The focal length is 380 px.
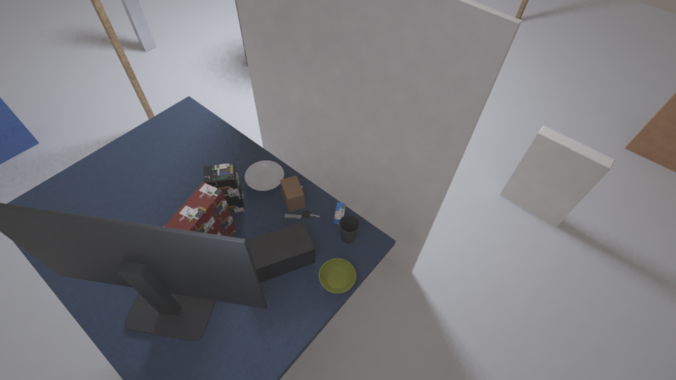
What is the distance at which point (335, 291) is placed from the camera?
43.17 inches

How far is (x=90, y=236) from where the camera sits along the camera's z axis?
30.38 inches

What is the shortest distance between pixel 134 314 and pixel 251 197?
1.582 feet

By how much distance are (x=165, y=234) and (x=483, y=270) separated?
175.9cm

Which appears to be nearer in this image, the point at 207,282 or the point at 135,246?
the point at 135,246

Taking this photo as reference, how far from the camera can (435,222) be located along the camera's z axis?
7.280ft

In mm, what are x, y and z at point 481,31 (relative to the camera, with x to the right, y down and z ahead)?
(361, -399, 963)

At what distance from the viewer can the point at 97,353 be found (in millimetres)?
1742

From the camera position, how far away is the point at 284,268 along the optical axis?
3.637 feet

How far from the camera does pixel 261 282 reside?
112.0cm

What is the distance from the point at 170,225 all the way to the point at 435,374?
1369 millimetres

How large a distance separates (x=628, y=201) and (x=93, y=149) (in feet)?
11.071

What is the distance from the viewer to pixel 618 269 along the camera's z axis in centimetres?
207.2

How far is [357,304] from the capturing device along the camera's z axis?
1912mm

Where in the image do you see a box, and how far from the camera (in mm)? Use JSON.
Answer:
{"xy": [226, 183], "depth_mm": 1137}

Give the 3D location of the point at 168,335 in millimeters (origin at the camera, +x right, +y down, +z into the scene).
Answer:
(-448, 385, 1015)

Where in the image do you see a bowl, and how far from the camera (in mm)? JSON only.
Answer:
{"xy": [264, 175], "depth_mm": 1354}

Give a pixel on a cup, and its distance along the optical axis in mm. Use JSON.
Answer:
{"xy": [348, 226], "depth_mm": 1210}

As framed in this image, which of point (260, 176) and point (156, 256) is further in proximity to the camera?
point (260, 176)

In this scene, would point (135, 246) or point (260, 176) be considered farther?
point (260, 176)
